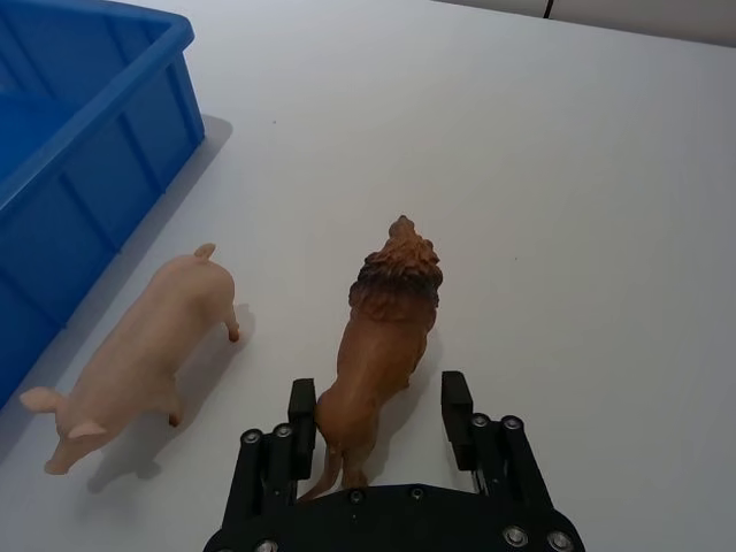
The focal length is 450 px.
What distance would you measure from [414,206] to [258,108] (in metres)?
0.141

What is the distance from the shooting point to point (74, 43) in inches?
10.77

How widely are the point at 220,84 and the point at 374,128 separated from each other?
12.6cm

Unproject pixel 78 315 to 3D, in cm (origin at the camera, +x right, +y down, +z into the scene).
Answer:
(-13.9, 1.9, 21.8)

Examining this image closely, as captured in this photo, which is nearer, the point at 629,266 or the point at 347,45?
the point at 629,266

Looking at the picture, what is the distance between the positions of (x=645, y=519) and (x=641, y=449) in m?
0.027

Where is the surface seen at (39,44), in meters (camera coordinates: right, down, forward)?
(-0.204, -0.146, 0.281)

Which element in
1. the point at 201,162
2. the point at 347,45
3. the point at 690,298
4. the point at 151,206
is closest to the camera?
the point at 690,298

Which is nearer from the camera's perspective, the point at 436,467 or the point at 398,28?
the point at 436,467

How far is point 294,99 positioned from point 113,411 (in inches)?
9.76

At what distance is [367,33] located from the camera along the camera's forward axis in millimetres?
383

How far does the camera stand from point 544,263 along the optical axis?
0.241m

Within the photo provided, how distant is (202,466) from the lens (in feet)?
0.585

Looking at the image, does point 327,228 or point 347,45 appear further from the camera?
point 347,45

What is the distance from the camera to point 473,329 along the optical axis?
0.713 feet

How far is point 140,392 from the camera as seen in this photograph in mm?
159

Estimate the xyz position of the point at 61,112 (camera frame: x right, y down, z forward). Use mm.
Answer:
(-212, -115, 313)

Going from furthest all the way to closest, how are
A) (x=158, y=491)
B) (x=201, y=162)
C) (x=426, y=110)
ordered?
(x=426, y=110) > (x=201, y=162) > (x=158, y=491)

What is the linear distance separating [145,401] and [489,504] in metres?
0.122

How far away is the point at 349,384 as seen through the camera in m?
0.156

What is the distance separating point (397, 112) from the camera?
0.318 m

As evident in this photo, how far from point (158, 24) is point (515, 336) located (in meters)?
0.254

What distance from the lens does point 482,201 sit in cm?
26.9
